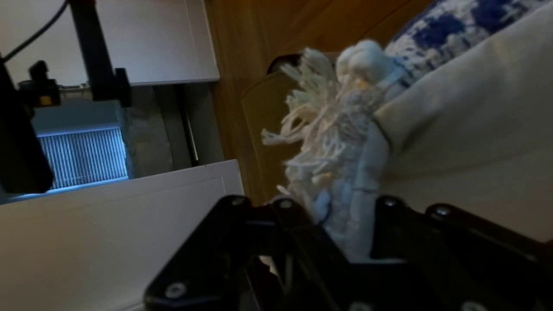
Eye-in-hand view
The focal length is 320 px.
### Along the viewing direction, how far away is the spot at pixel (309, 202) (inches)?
5.1 in

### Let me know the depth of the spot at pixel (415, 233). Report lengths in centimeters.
10.0 cm

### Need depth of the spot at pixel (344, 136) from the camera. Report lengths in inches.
5.5 in

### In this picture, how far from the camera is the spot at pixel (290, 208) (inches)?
4.8 in

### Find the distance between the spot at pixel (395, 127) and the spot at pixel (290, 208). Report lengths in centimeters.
6.5 cm

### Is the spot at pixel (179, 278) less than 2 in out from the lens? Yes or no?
no

